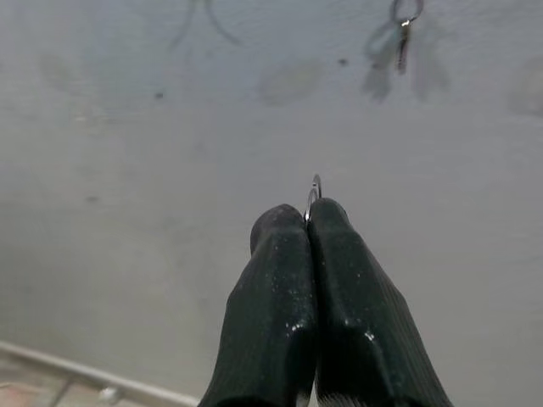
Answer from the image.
Prompt: Camera-to-pixel <151, 116> range? [inches]
Response: 18.3in

Prompt: How much larger is the depth of pixel <292, 144> than that of pixel <447, 32>? [inches]
Response: 4.1in

Prompt: Which sits in front relative to the camera, pixel <96, 137> or pixel <530, 241>?
Response: Pixel <530, 241>

Prompt: the depth at pixel <204, 67>? [inches]
Response: 16.1in

Prompt: Give me the direct distance from pixel <447, 32> to pixel <96, 137>. [inches]
Response: 18.5in

